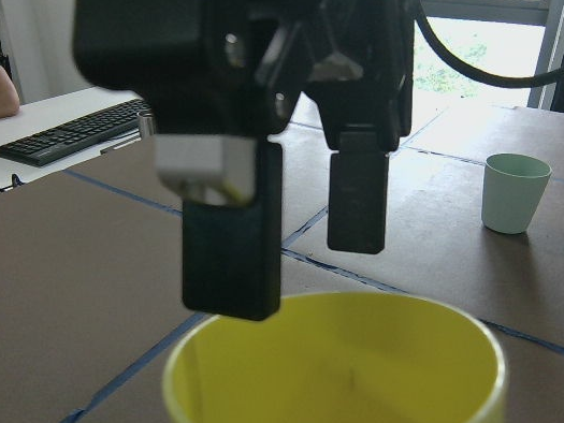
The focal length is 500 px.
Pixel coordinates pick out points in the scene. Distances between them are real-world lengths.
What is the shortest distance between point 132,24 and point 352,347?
0.344ft

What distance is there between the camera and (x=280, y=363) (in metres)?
0.15

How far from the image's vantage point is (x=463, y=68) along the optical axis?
9.19 inches

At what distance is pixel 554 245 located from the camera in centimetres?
58.9

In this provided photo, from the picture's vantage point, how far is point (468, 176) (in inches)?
30.17

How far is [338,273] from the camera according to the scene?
1.769 ft

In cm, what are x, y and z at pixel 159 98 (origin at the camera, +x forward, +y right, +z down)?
(12.4, -3.0, -2.8)

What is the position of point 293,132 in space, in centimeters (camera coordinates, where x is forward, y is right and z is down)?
(94.2, 2.2, -14.9)

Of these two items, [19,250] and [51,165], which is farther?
[51,165]

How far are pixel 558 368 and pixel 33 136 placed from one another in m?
1.09

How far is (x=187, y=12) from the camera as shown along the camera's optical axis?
109 mm

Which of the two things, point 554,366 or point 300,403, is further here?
point 554,366

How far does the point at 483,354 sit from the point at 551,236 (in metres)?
0.56

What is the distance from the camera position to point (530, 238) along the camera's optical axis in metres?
0.60

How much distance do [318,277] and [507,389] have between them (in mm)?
209

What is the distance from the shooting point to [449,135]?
93.2 cm

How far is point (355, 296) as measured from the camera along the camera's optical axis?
147 millimetres

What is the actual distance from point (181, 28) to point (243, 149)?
3.9 cm

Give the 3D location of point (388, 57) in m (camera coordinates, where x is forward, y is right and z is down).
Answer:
(0.199, 0.042, -0.062)

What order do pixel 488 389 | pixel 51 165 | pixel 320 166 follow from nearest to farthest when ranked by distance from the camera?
pixel 488 389 → pixel 320 166 → pixel 51 165

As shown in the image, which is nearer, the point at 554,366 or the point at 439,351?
the point at 439,351

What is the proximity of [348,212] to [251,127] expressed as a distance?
0.11m

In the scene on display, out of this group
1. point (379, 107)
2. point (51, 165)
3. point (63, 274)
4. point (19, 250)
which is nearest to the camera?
point (379, 107)
